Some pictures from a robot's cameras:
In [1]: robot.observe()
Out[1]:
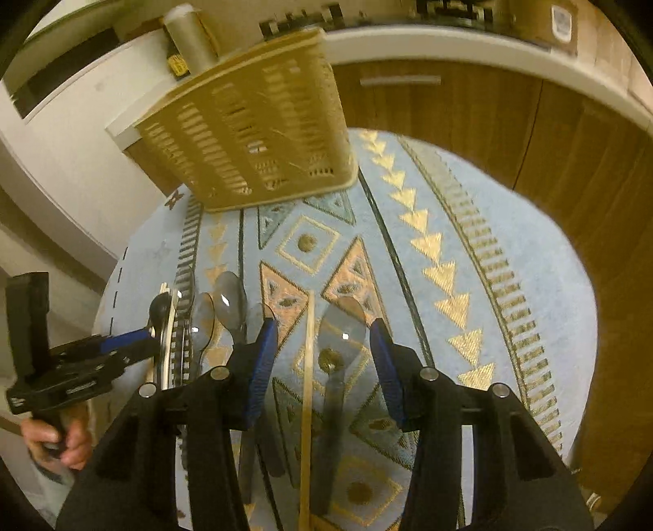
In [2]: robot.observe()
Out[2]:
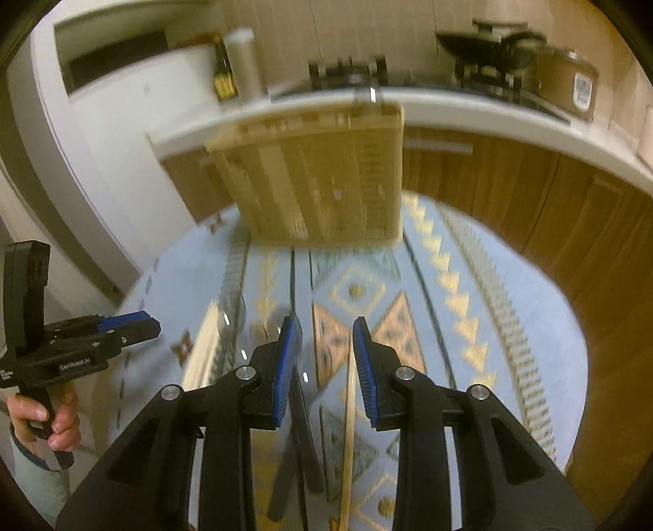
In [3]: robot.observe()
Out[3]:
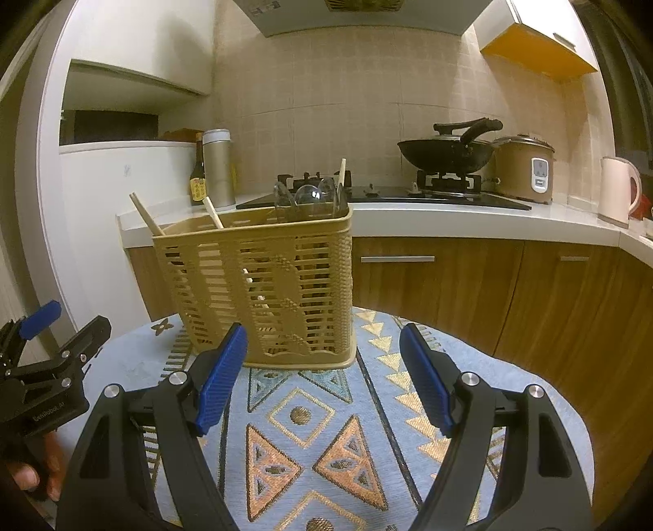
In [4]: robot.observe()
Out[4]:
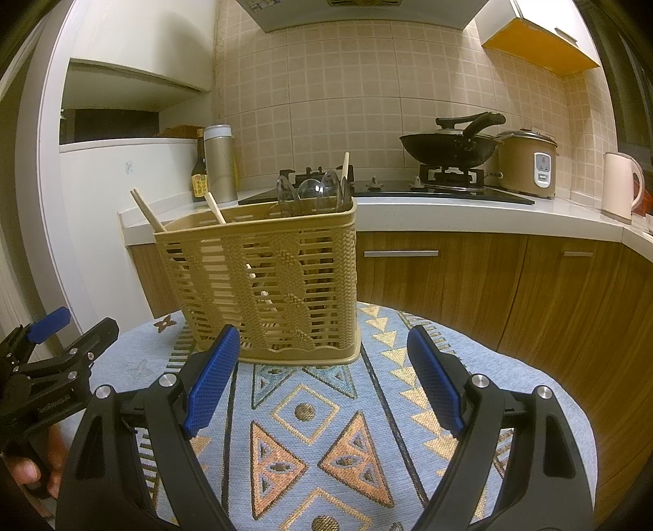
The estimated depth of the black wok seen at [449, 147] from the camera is fifty-five centimetres.
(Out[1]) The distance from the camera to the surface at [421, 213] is twenty centimetres.
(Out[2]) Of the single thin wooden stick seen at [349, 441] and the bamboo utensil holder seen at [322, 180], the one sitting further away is the bamboo utensil holder.
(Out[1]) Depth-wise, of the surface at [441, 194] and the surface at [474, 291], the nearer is the surface at [474, 291].
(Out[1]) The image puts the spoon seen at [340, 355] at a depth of seventeen centimetres.
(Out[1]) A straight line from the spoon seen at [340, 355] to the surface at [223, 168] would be nineteen centimetres long.
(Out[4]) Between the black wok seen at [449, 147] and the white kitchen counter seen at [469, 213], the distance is twenty-seven centimetres.
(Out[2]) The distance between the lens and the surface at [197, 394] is seven centimetres.
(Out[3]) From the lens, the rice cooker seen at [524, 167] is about sixty-two centimetres away.
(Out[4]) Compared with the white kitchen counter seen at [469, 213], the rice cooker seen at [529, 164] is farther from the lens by twenty centimetres.
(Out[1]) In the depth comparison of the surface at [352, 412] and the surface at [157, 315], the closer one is the surface at [352, 412].
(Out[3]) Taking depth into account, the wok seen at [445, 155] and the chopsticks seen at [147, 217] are sixty-seven centimetres apart.
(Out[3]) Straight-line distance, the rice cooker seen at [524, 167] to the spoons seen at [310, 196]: eighty-five centimetres.
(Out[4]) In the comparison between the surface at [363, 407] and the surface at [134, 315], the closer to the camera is the surface at [363, 407].
